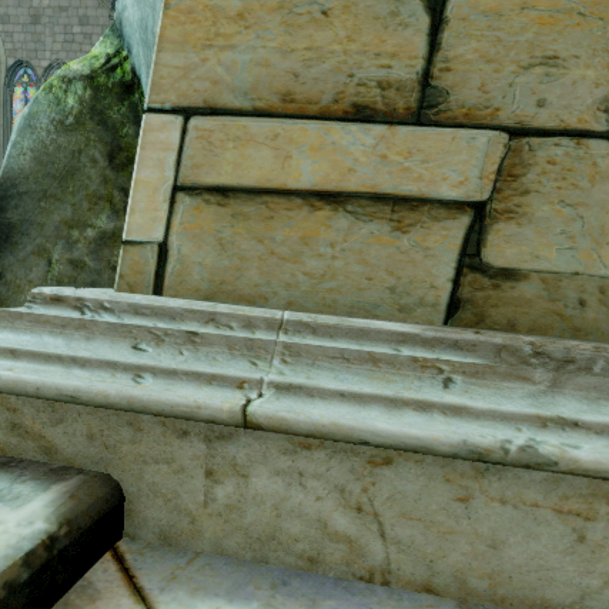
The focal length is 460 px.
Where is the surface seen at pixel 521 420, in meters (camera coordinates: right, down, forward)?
(0.40, 0.21, 0.83)

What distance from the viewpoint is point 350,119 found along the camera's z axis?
1188 mm

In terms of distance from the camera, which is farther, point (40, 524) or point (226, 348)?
point (226, 348)

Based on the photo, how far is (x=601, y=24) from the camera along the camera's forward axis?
1133 mm

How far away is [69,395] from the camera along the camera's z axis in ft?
2.85

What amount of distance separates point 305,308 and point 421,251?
0.31 m

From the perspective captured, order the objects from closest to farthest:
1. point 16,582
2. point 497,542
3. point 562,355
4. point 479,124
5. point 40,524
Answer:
point 16,582 → point 40,524 → point 497,542 → point 562,355 → point 479,124

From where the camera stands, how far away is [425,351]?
38.8 inches

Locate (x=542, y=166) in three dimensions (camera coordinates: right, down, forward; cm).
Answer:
(55, -31, 112)

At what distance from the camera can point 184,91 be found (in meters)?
1.25

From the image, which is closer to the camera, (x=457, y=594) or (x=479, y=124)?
(x=457, y=594)

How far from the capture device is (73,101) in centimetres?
220

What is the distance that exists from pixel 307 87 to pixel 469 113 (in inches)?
15.7

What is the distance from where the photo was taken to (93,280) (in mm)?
1884

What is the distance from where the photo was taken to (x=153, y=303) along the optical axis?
42.4 inches

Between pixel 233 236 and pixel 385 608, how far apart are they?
90 cm

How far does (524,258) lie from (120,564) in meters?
1.10

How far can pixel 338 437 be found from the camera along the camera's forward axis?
31.6 inches

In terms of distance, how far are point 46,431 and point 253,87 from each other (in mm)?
959

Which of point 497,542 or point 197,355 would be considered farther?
point 197,355

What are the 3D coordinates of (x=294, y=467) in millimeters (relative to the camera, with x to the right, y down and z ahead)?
(-20, 316, 852)

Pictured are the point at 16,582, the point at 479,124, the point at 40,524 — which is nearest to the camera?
the point at 16,582

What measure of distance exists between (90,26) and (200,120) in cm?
3019
